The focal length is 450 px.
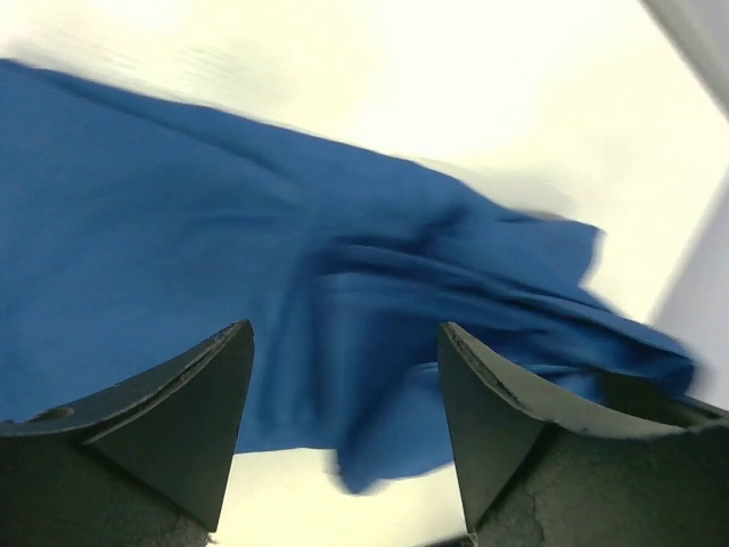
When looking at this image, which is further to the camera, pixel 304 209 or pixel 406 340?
pixel 406 340

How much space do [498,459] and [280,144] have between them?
255 mm

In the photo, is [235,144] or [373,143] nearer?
[235,144]

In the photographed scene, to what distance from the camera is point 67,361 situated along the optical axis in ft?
0.911

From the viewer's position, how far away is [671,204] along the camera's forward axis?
0.626 m

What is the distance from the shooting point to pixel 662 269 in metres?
0.698

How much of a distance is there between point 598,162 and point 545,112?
0.123 meters

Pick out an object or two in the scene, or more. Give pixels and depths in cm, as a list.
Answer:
- blue wrap (228, 251): 30.2 cm

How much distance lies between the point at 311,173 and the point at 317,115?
0.039 metres

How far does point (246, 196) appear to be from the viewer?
293mm

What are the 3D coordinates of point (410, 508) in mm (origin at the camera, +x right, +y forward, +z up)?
(63, 577, -298)

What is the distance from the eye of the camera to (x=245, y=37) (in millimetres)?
259

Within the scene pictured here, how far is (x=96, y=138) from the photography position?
0.782 feet

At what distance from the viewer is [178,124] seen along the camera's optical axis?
10.08 inches

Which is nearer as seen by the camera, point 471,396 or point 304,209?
point 471,396

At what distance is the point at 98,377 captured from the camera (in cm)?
29.1

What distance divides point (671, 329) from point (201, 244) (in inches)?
32.13

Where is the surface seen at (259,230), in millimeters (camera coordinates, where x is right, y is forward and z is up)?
(-71, 307, 33)
